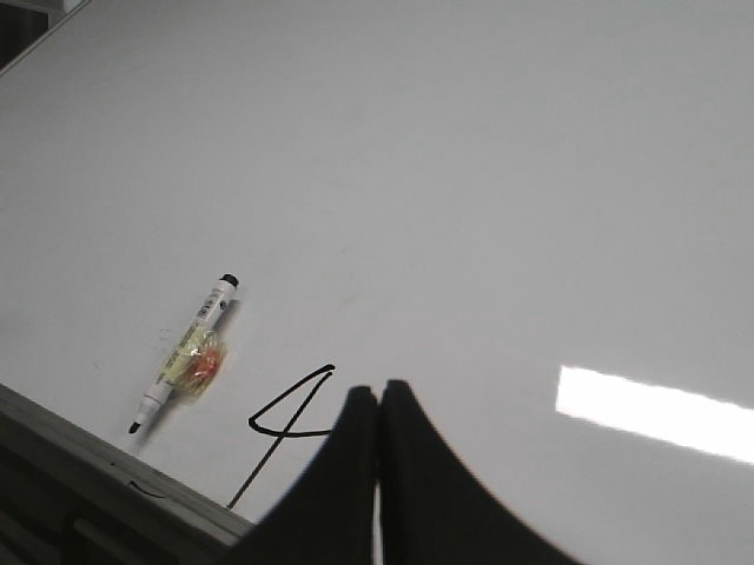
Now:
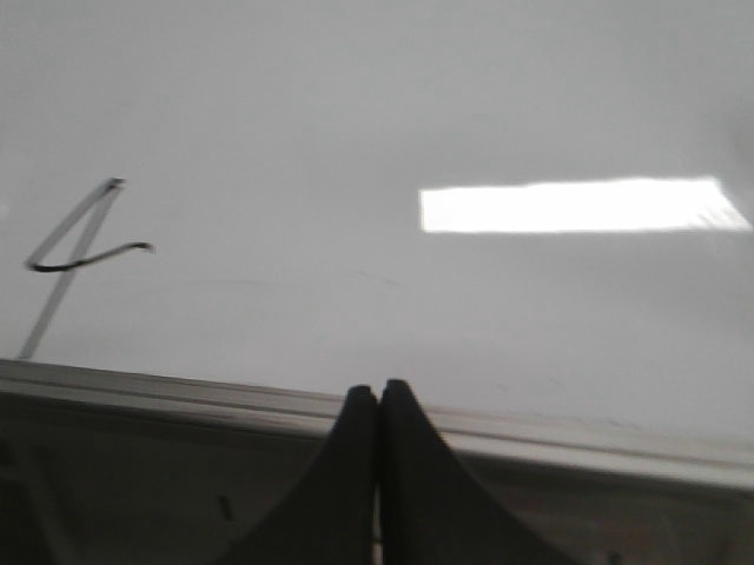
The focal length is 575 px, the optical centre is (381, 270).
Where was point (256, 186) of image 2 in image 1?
[448, 407]
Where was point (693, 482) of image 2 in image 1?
out of view
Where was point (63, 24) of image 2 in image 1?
[319, 222]
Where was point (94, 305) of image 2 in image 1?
[291, 476]
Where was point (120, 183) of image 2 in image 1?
[331, 368]
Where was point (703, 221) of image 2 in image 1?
out of view
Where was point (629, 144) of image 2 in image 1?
out of view
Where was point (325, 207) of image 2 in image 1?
[508, 447]
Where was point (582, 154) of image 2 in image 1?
out of view
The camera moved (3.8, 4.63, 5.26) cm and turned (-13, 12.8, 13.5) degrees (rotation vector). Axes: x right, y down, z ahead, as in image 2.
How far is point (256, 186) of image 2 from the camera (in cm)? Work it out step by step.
Same point in image 1: (448, 407)
Lens distortion: small
With the camera's turn undone = (448, 407) rotated by (13, -12.8, -13.5) degrees = (334, 271)
Parallax in y = 271 - 186 = 85 px
Pixels from centre = 271 - 270 = 1 px
Depth = (focal length · move down - pixels from centre · move ahead) / parallax = (575 · 4.63 - 1 · 5.26) / 85 = (2662.25 - 5.26) / 85 = 2656.99 / 85 = 31.3 cm
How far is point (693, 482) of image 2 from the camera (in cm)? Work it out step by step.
Same point in image 1: out of view, so can't triangulate
Estimated depth ≈ 22.2 cm
